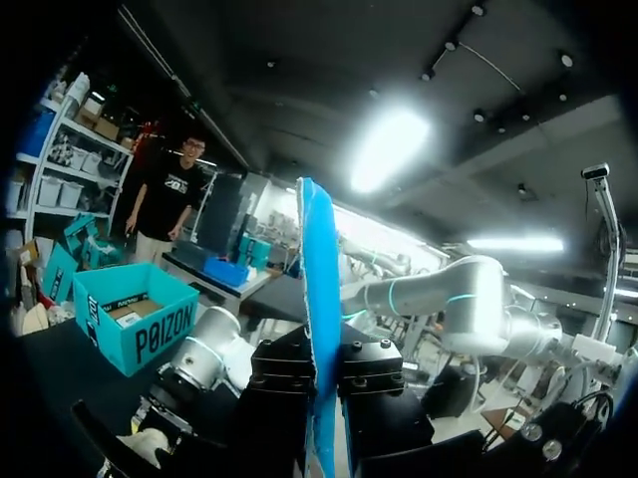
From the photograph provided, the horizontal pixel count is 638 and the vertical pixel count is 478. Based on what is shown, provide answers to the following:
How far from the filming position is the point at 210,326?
373 mm

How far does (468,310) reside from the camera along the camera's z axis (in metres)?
0.266

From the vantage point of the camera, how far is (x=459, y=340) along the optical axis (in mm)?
256

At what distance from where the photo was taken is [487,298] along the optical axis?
25.5cm

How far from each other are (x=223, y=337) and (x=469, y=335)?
45.4cm

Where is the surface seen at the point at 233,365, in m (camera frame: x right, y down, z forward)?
(-0.169, 0.256, 0.341)

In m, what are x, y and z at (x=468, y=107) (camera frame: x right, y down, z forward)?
(1.108, -0.972, 1.038)

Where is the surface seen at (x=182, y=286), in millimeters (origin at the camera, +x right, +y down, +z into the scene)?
(-462, 165, 600)

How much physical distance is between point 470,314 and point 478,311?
1.5 centimetres

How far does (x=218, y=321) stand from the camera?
0.389m

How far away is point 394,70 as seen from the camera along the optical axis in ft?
3.568

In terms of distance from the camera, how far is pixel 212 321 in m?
0.384

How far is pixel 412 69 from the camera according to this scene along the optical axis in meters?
1.003

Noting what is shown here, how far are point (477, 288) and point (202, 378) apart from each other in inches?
19.94

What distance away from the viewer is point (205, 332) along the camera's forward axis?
357 millimetres
